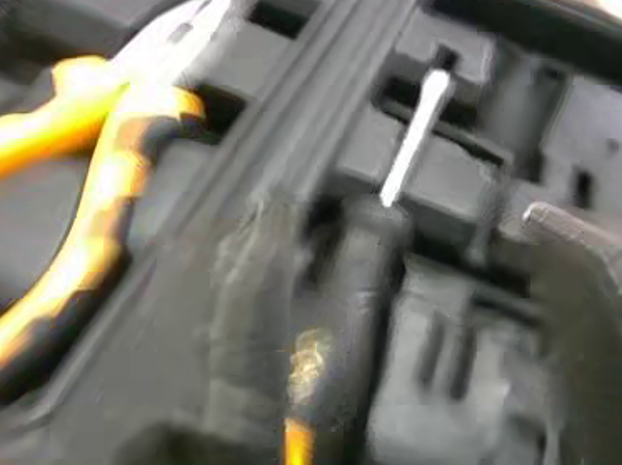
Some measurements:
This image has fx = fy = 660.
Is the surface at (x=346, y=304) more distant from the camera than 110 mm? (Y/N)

Y

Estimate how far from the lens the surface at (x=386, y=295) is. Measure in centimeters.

roughly 15.7 cm

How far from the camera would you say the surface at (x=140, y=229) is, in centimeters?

roughly 14.8 cm

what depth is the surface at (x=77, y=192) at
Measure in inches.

roughly 6.0 in

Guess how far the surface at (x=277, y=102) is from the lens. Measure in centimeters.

roughly 18.0 cm

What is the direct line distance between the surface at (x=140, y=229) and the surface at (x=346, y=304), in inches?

roughly 1.9 in

